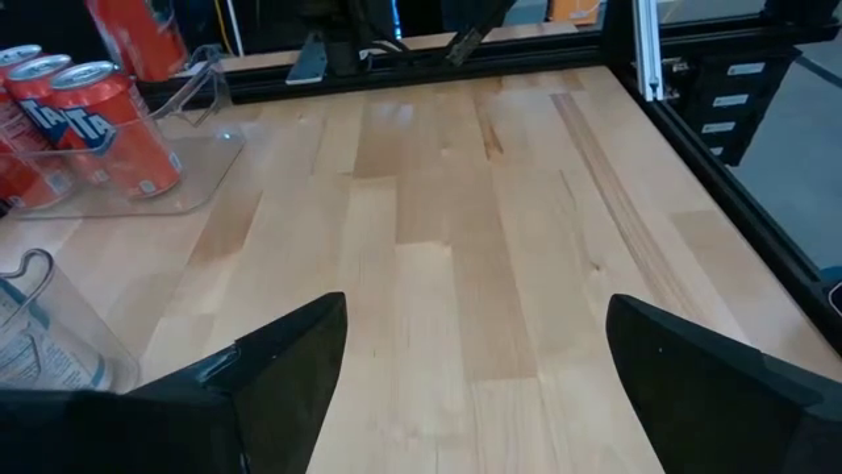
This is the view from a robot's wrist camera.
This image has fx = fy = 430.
Width of the red soda can at x=98, y=100 greater than 10cm? (yes/no) No
Give me the depth of the red soda can at x=98, y=100. I need it in centimetres. 38.4cm
